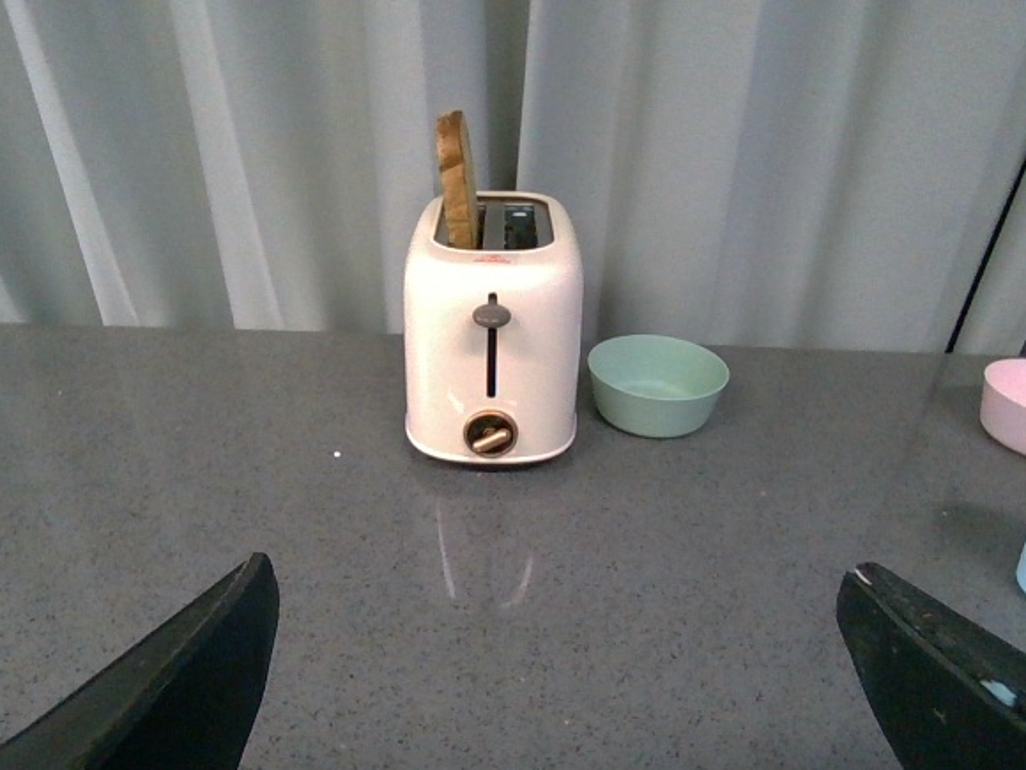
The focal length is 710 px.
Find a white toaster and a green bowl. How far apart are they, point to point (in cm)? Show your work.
White toaster: pixel (494, 338), depth ≈ 46.9 cm
Green bowl: pixel (658, 383), depth ≈ 66.2 cm
Offset across the image ≈ 15.6 cm
Depth offset = 66.2 − 46.9 = 19.3 cm
Straight-line distance = √(offset across the image² + depth offset²) = √(15.6² + 19.3²) = 24.8 cm
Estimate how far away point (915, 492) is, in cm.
53.5
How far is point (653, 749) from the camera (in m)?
0.342
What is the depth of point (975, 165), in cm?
64.1
